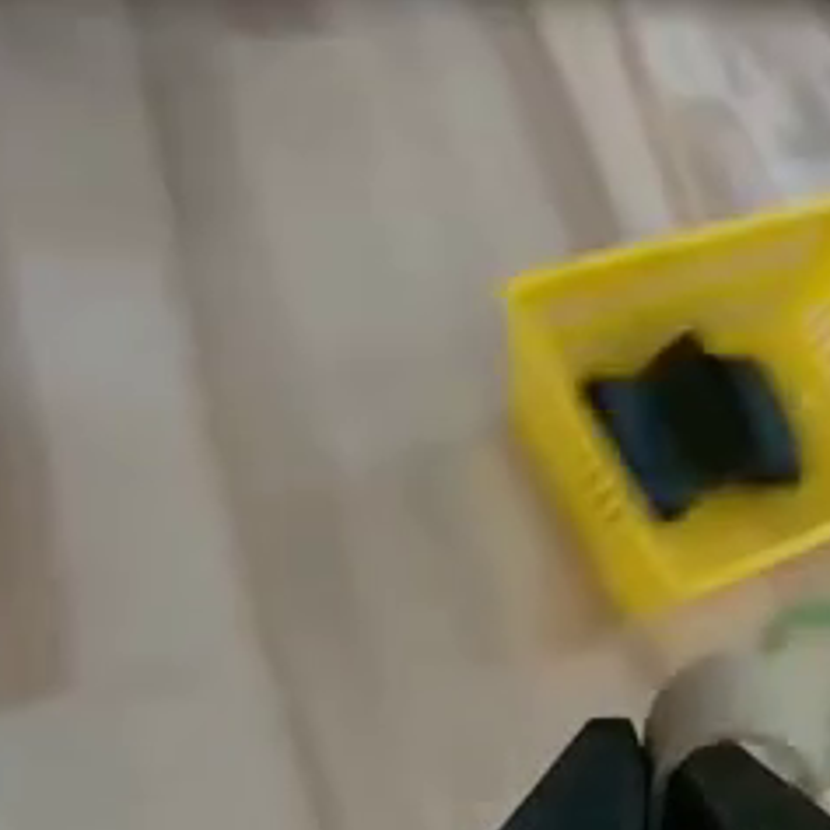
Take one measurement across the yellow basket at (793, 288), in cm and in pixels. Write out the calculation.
Real span ≈ 11.6 cm
Opposite edges: (685, 231), (818, 540)
Apparent span = sqrt((818 - 685)^2 + (540 - 231)^2) = 336 px
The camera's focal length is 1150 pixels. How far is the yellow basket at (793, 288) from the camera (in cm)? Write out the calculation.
Depth = focal length * real span / apparent span = 1150 * 11.6 / 336 = 39.7 cm
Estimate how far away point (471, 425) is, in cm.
38.6
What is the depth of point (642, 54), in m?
0.486
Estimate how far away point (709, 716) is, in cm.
36.4
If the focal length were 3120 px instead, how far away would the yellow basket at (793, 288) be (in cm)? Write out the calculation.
Depth = focal length * real span / apparent span = 3120 * 11.6 / 336 = 107.7 cm
